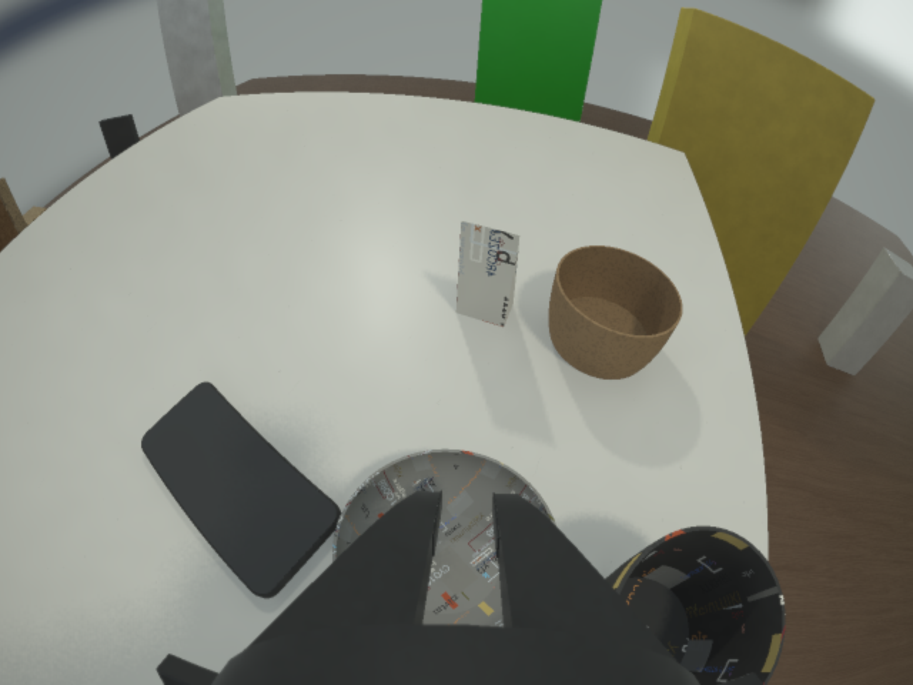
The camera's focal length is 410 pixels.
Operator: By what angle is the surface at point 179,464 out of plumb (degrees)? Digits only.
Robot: 90
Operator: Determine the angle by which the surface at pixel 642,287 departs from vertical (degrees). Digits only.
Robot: 4
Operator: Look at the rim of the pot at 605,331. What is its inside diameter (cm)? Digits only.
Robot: 9.7
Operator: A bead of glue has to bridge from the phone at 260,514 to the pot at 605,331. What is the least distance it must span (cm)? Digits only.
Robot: 19.1
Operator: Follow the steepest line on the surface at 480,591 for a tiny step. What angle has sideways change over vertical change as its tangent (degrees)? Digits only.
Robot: 89
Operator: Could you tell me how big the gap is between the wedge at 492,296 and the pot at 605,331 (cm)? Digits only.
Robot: 2.9
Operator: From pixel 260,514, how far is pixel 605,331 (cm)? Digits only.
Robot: 24.7
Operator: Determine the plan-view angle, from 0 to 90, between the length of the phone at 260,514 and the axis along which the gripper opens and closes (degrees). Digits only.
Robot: 33
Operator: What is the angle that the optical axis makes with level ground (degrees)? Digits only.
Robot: 49
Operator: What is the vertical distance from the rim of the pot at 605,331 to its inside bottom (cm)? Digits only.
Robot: 5.2
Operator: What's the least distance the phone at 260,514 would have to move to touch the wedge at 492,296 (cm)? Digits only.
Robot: 17.7
